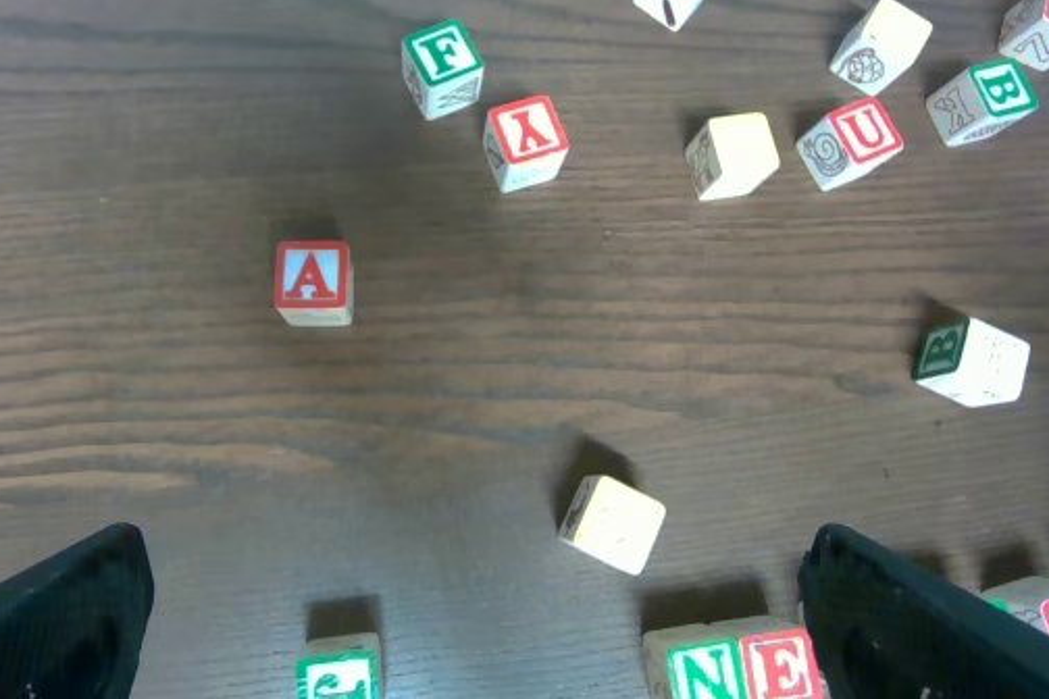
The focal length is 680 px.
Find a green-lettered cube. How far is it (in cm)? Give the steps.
Location: (973, 358)
Opposite edges: (957, 400), (989, 328)
Size in the image = √((989 − 957)² + (400 − 328)²) = 79 px
Actual size ≈ 3.7 cm
Distance from the camera = focal length × actual size ÷ size in the image = 680 × 3.7 ÷ 79 = 31.8 cm
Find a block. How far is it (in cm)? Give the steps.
Location: (885, 42)
Opposite edges: (853, 29), (911, 66)
Size in the image = √((911 − 853)² + (66 − 29)²) = 69 px
Actual size ≈ 3.5 cm
Distance from the camera = focal length × actual size ÷ size in the image = 680 × 3.5 ÷ 69 = 34.5 cm
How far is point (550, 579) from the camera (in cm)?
29.4
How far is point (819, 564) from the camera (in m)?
0.088
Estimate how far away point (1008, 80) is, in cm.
34.0
